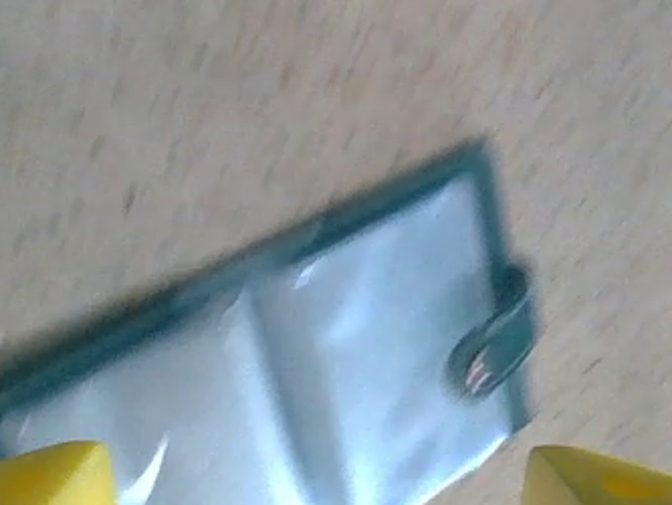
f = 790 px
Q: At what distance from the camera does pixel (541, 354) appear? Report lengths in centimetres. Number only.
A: 27.5
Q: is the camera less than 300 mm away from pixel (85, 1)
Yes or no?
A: yes
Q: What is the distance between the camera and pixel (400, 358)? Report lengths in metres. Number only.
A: 0.229
